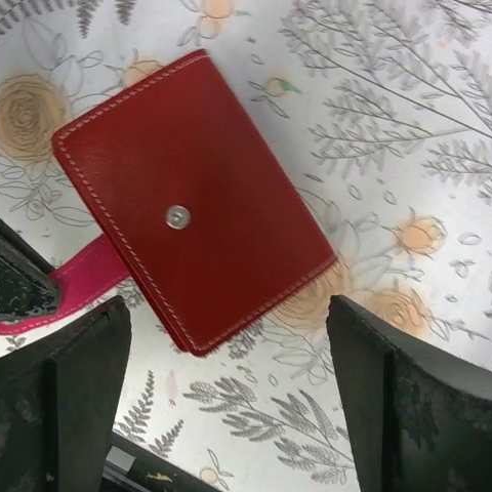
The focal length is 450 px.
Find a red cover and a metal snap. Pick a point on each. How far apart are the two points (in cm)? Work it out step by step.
Red cover: at (164, 149), depth ≈ 17.1 cm
Metal snap: at (176, 214), depth ≈ 17.1 cm
Difference in the image plane ≈ 2.6 cm
Depth difference = 17.1 − 17.1 = 0.0 cm
Distance = √(difference in the image plane² + depth difference²) = √(2.6² + 0.0²) = 2.6 cm
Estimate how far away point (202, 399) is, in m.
0.210
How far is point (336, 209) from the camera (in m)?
0.196
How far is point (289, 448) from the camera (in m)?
0.210
